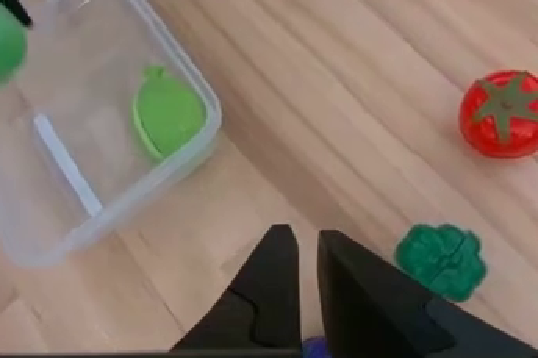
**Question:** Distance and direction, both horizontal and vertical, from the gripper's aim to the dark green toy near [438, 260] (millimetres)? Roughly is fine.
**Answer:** Right by 94 millimetres, down by 93 millimetres

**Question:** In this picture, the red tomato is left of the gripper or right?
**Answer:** Right

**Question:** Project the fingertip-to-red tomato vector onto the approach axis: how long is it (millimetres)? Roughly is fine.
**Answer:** Around 195 millimetres

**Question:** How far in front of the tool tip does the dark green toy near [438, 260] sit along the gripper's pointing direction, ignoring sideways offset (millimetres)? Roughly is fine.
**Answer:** Around 150 millimetres

